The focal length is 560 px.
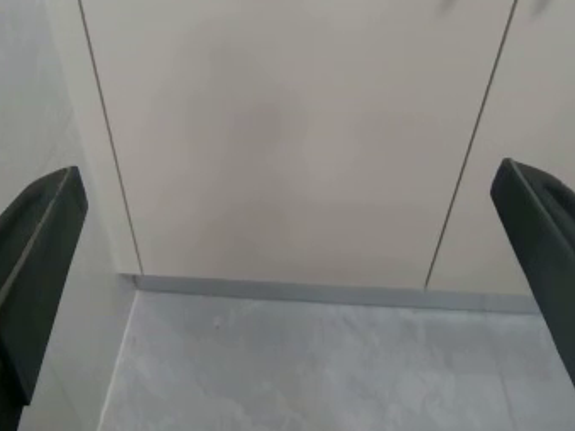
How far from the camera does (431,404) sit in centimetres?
74.2

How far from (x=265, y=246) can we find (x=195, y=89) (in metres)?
0.232

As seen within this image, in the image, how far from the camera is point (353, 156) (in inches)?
23.22

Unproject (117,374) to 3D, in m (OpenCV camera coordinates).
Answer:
(-0.232, 0.214, 0.727)

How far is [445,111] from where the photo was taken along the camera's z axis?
1.806 ft

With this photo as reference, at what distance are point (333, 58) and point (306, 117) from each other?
6.9 cm

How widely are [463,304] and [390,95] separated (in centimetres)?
42.4

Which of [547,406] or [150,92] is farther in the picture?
[547,406]

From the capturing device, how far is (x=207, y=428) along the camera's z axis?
2.286ft

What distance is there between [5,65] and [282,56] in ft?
0.786

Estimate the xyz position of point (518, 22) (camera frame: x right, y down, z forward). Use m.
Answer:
(0.200, -0.168, 0.487)

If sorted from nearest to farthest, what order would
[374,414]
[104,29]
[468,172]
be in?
[104,29] < [468,172] < [374,414]

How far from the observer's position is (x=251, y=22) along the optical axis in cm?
48.6

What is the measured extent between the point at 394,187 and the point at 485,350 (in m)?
0.333

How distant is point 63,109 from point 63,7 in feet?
0.324

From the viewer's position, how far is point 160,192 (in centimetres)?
62.4

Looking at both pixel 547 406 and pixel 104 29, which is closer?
pixel 104 29

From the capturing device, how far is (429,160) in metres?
0.592

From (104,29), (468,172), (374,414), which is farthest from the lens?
(374,414)

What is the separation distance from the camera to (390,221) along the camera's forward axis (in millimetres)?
655

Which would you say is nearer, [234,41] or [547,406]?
[234,41]

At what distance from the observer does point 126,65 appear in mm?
514

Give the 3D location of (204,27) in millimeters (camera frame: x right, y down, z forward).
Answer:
(-77, -170, 490)
